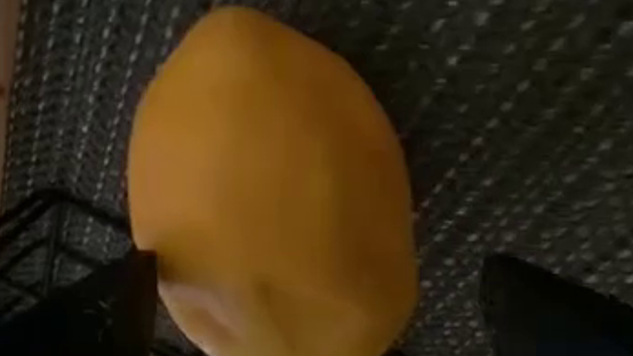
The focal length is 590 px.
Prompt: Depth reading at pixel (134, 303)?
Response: About 89 mm.

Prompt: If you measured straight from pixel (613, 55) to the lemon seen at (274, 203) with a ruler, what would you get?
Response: About 66 mm.

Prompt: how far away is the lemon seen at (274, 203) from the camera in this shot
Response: About 104 mm.

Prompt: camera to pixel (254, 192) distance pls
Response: About 104 mm.

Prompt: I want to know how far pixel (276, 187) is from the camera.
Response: About 104 mm.

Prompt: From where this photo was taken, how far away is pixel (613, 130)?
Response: About 117 mm.

